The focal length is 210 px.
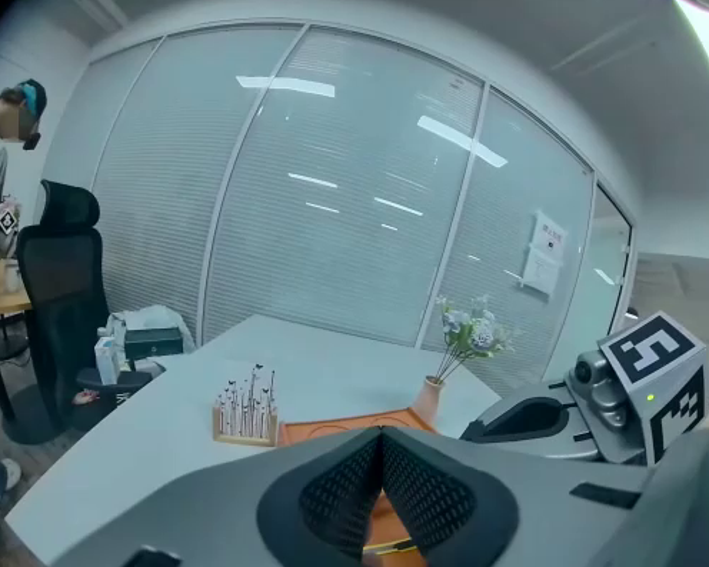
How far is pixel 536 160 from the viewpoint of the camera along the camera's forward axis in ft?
3.283

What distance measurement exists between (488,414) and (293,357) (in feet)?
1.946

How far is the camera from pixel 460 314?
1.267 ft

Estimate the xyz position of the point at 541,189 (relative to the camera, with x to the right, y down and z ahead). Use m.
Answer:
(1.121, -0.638, 1.017)

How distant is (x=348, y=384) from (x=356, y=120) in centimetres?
113.3

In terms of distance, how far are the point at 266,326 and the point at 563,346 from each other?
1.934 m

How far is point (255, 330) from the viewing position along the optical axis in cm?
77.7

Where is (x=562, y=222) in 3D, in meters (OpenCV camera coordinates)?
(1.345, -0.468, 1.041)

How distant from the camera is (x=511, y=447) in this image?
100 millimetres

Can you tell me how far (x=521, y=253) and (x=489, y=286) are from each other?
0.299m

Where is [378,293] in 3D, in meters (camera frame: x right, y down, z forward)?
(0.109, 0.046, 1.005)

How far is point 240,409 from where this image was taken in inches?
11.72

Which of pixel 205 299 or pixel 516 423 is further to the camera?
pixel 205 299

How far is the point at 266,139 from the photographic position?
930 mm

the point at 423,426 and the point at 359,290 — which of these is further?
the point at 359,290

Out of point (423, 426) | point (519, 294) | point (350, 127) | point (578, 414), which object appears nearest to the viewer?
point (578, 414)

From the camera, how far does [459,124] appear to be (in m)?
0.960

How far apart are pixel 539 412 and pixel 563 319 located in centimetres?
164.6

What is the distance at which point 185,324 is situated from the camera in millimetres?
924

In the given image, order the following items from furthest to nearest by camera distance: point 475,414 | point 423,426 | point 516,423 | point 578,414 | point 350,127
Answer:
point 350,127, point 475,414, point 423,426, point 516,423, point 578,414

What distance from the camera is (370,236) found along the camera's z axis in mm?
985

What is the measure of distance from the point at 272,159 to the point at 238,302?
2.219 ft

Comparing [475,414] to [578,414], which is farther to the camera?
[475,414]
